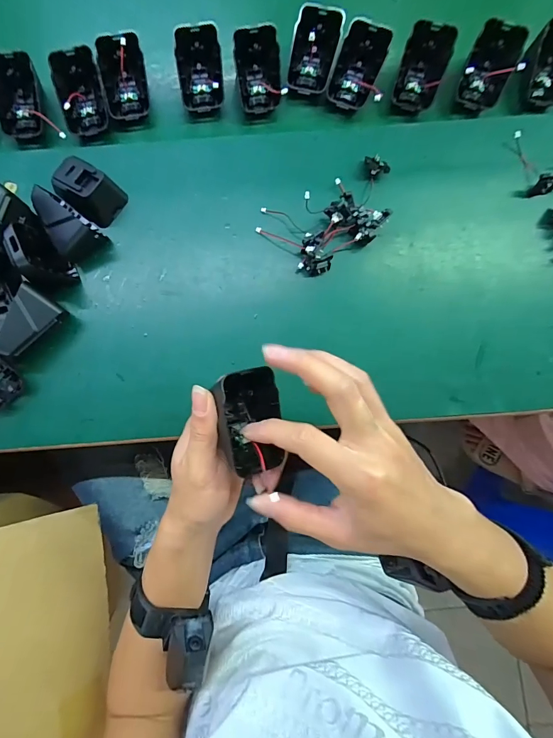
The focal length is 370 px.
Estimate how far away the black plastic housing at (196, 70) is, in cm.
36.8
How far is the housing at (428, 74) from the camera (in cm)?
36.6
